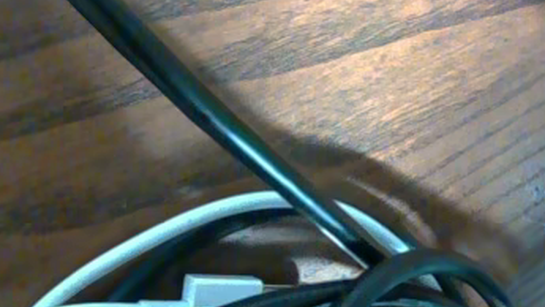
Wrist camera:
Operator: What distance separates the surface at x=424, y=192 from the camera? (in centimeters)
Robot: Approximately 11.4 cm.
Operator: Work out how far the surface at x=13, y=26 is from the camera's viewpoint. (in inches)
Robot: About 3.1 in.
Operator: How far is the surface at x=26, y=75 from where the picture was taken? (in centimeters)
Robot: 8.0 cm.
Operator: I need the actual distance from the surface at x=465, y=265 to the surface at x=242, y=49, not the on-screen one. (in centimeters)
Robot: That's roughly 6.0 cm.
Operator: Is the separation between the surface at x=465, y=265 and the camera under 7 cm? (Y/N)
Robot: N
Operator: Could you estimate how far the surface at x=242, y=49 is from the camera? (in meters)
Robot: I'd estimate 0.094 m.
